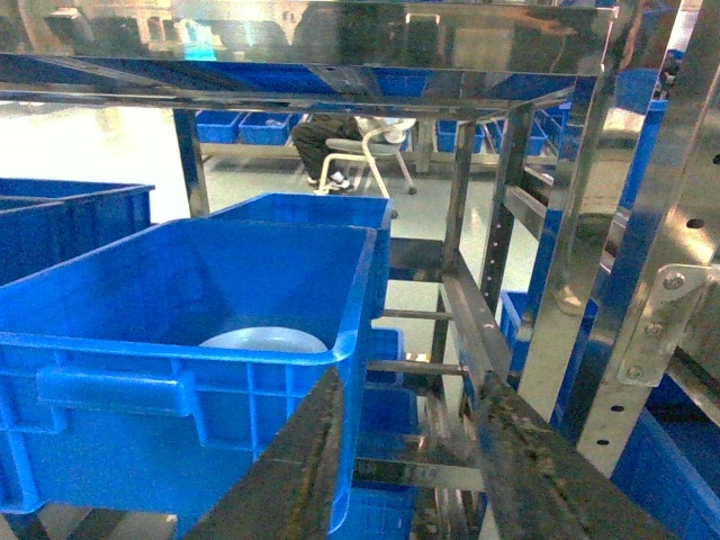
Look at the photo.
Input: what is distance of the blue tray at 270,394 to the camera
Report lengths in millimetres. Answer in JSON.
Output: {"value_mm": 309}
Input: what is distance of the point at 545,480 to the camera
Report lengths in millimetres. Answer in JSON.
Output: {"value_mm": 68}
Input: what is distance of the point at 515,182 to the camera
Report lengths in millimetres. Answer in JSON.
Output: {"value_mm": 1022}
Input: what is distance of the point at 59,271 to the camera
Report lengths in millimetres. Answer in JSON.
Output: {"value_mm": 462}
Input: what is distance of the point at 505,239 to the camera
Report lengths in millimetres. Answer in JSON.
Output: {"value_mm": 1095}
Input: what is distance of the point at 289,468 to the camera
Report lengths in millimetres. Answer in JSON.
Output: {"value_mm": 69}
